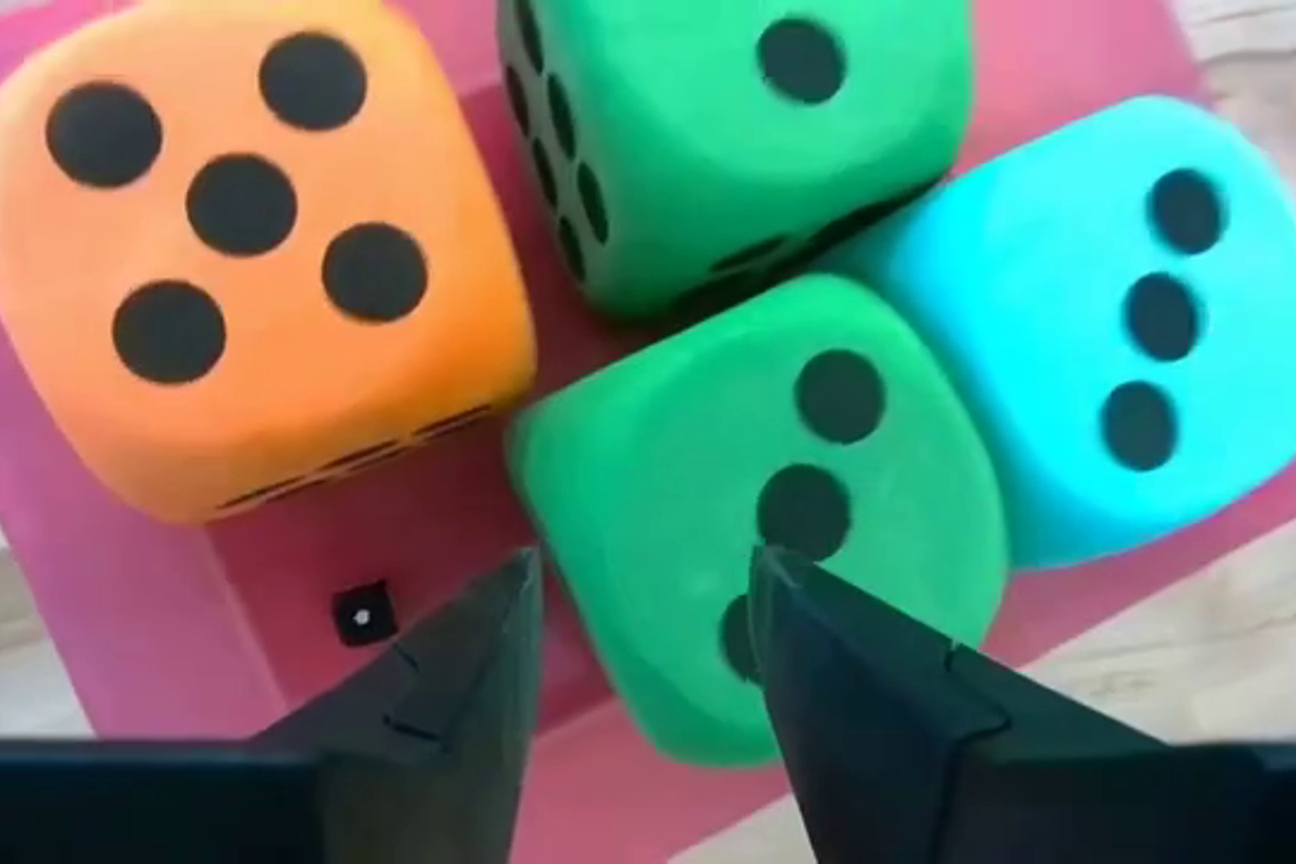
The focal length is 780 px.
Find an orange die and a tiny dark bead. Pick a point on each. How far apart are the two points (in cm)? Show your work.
Orange die: at (248, 253), depth ≈ 12.1 cm
Tiny dark bead: at (358, 618), depth ≈ 19.9 cm
Difference across the image ≈ 7.5 cm
Depth difference = 19.9 - 12.1 = 7.8 cm
Distance = √(difference across the image² + depth difference²) = √(7.5² + 7.8²) = 10.8 cm
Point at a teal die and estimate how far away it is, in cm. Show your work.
Location: (1114, 325)
Edges: (1007, 155), (1218, 510)
Apparent span = √((1218 - 1007)² + (510 - 155)²) = 413 px
Physical span ≈ 7.8 cm
Distance from the camera = focal length · physical span / apparent span = 780 · 7.8 / 413 = 14.7 cm
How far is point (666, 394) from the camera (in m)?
0.131
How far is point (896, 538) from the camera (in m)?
0.136
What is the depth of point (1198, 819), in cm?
3.8
